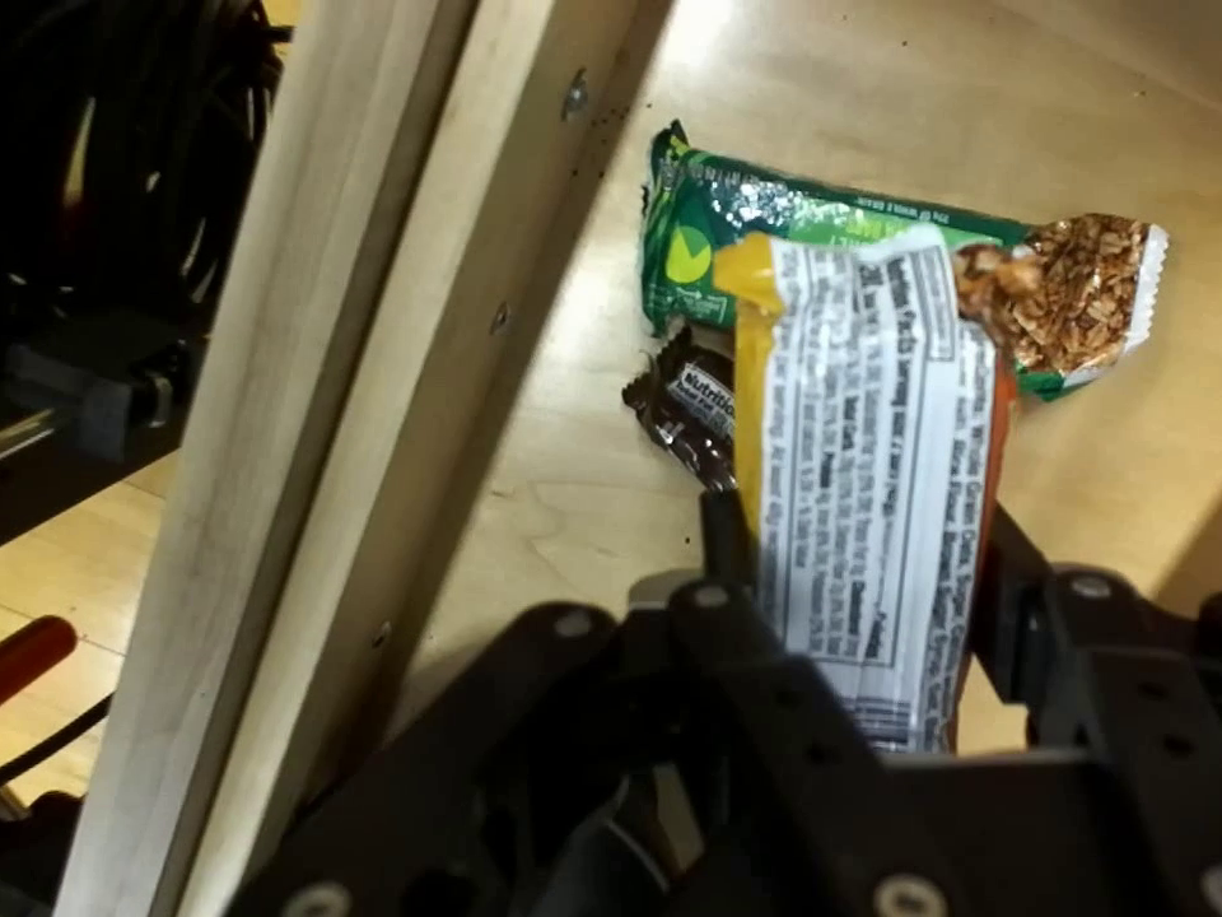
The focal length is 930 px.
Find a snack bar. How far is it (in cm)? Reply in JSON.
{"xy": [868, 489], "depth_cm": 14.2}
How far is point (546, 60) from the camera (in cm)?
16.9
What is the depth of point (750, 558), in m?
0.15
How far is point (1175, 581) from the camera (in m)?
0.28
